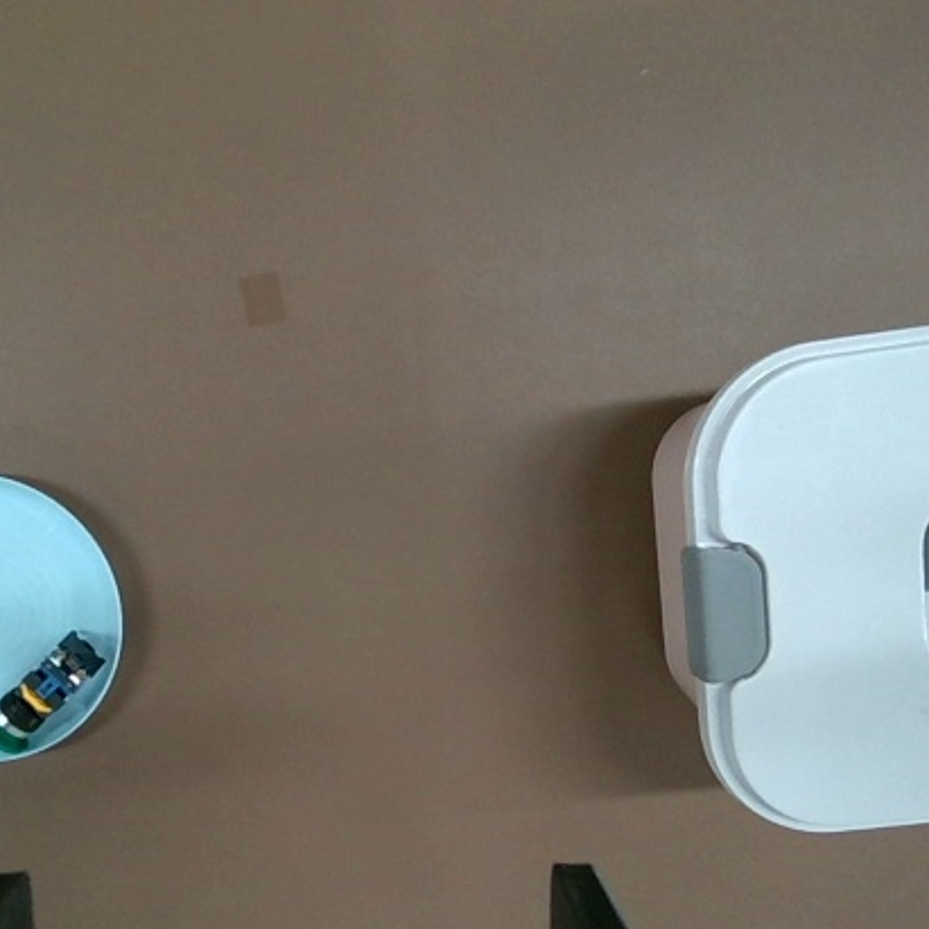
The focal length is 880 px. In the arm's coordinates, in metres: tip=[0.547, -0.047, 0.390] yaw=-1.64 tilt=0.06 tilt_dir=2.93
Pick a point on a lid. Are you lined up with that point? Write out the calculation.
Lid: at (875, 563)
Spot straight below the gripper: (342, 558)
Error right in the image ≈ 0.252 m
Error up in the image ≈ 0.017 m
Image right, in the arm's axes = (cos(yaw), sin(yaw)) = (cos(-1.64), sin(-1.64)) = (-0.069, -0.998)
Image up, in the arm's axes = (-sin(yaw), cos(yaw)) = (0.998, -0.069)
Move = error right * image right + error up * image up = 0.252 * (-0.069, -0.998) + 0.017 * (0.998, -0.069) = (0.000, -0.253) m
Goal = tip + move = (0.547, -0.047) + (0.000, -0.253) = (0.547, -0.300) m
Length of the move = sqrt(0.000^2 + (-0.253)^2) = 0.253 m
Lined up (within 0.02 m)? 0.253 >= 0.02, so no
